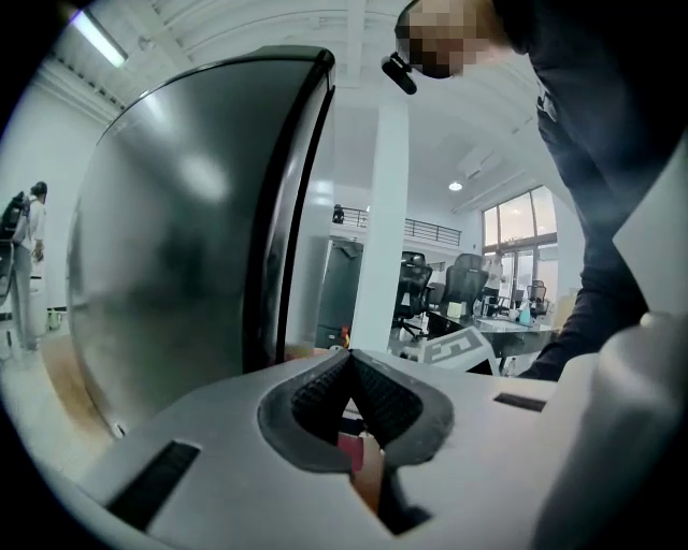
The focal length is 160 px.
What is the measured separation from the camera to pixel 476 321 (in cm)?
88.4

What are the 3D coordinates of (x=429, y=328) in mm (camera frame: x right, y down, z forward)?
(615, 438, 1115)

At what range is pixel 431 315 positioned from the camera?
1.128m

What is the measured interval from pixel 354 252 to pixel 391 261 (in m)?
0.494

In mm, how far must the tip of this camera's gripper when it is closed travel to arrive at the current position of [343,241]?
1298

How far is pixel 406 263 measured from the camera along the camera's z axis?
1894mm

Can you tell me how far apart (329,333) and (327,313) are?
0.178 m

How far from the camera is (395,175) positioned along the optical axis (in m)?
0.928

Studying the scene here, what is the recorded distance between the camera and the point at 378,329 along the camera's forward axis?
924mm

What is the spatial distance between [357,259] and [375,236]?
0.463 m

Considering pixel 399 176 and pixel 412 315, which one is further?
pixel 412 315

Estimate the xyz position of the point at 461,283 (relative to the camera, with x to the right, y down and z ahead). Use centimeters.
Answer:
(119.0, 13.3, 149.8)

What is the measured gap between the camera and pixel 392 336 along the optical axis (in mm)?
2108

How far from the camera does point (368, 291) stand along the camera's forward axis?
92.1 centimetres

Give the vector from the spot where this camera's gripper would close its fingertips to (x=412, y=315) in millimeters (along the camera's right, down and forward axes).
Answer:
(816, 525, 1857)

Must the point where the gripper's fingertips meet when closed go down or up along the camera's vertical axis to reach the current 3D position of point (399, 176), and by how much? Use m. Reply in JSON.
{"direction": "up", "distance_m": 0.655}

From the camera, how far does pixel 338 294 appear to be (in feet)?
4.432

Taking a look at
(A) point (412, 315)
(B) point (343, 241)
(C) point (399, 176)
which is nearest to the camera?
(C) point (399, 176)

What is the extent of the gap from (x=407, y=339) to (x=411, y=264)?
101.9 cm

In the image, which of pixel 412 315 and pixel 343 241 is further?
pixel 412 315

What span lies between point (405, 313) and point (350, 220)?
5396 millimetres

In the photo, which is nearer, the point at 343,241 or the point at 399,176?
the point at 399,176

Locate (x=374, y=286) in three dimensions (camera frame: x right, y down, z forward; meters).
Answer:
(0.152, 0.091, 0.921)

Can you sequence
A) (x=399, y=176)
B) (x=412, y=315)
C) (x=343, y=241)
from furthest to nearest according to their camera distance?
(x=412, y=315)
(x=343, y=241)
(x=399, y=176)

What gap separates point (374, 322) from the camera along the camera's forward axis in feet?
3.031

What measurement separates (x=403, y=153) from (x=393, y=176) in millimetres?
224
